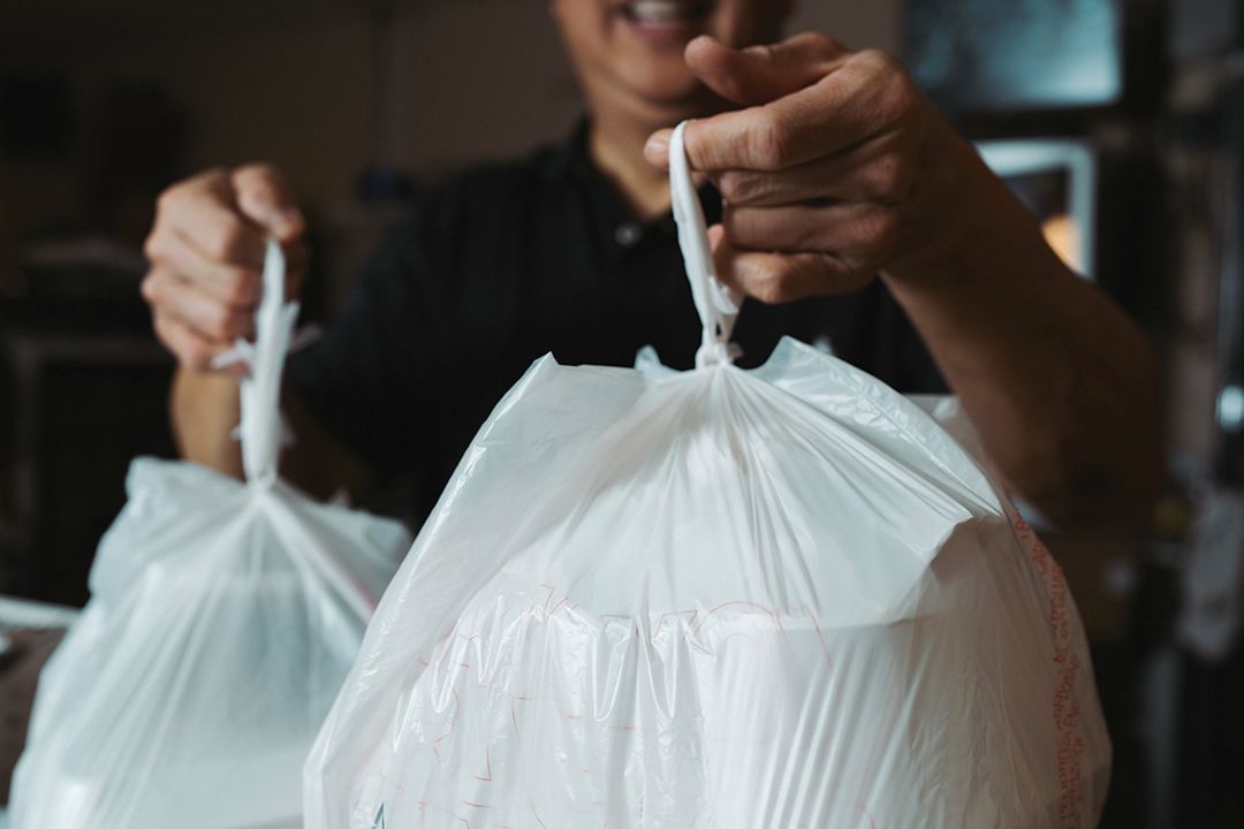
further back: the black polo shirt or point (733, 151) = black polo shirt
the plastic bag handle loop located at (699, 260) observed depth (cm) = 45
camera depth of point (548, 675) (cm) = 43
